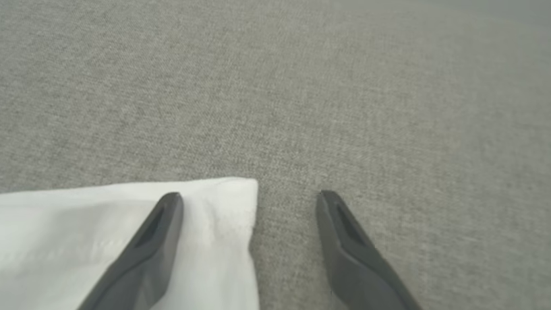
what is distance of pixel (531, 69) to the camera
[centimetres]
15.5 cm
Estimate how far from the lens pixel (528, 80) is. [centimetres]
15.2 cm
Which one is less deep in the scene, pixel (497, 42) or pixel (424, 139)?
Pixel (424, 139)
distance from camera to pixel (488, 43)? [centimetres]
16.2 cm
